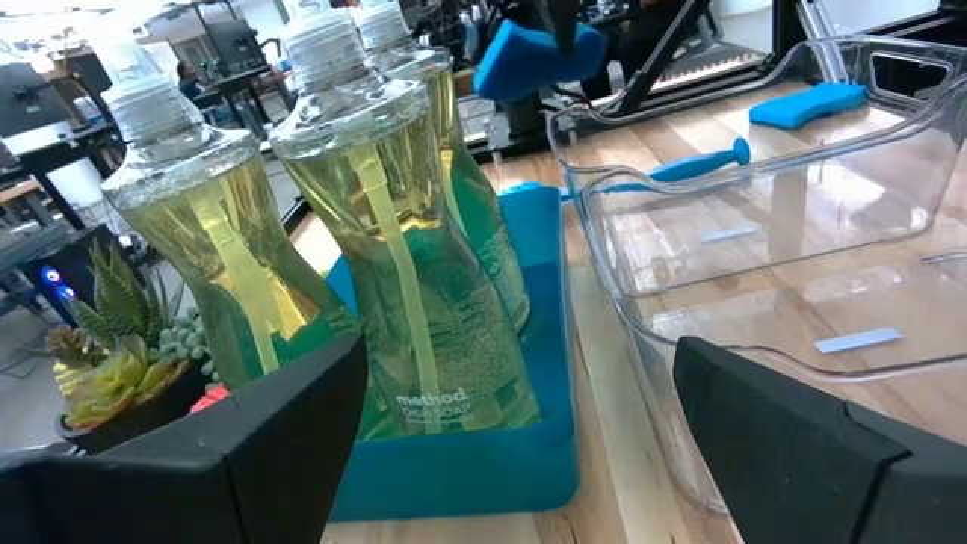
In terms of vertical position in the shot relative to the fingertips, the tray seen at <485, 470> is further down.
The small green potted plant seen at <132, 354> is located 344 millimeters from the end effector's fingertips.
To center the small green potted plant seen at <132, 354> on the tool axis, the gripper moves 257 millimeters left and 110 millimeters down.
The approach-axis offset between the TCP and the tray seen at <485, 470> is 90 millimeters.
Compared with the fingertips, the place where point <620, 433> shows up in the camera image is lower.
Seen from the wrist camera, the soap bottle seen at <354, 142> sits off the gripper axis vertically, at 41 millimeters up.
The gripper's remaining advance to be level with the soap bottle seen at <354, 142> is 76 millimeters.
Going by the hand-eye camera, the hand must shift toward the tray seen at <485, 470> down.
